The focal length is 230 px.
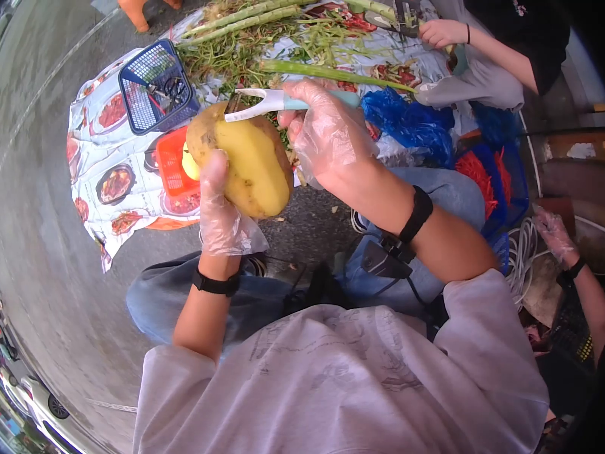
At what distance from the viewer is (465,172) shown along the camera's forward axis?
2.311ft

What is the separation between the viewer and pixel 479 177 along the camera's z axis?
0.688m

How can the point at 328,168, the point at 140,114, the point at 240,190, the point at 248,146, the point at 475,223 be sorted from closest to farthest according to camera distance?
the point at 328,168, the point at 248,146, the point at 240,190, the point at 475,223, the point at 140,114

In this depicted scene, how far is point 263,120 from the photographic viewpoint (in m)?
0.234

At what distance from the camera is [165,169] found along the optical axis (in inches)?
24.81

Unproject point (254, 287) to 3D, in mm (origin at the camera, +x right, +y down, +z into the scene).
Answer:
(-102, 131, 481)

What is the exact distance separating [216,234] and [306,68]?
27.24 inches

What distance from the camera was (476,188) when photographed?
0.283m

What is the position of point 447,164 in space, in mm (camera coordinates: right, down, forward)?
(501, -210, 661)

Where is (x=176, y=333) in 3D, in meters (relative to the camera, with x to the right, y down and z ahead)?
(-0.196, 0.172, 0.302)

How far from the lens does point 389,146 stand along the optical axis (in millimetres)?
719

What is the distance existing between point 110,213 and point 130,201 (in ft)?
0.415

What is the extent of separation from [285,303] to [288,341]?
15.9 centimetres

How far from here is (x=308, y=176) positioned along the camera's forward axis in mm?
242

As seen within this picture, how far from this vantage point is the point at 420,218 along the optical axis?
0.733ft

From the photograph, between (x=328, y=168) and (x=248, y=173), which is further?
(x=248, y=173)

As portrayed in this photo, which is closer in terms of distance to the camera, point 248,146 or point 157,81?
point 248,146

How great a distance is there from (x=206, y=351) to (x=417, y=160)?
2.803 ft

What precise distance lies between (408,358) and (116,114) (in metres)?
1.178

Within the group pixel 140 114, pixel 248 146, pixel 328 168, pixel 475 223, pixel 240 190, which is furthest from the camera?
pixel 140 114

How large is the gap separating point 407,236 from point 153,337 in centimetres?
43.1

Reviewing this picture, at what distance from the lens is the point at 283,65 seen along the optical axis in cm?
64.5

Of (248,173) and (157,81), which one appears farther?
(157,81)
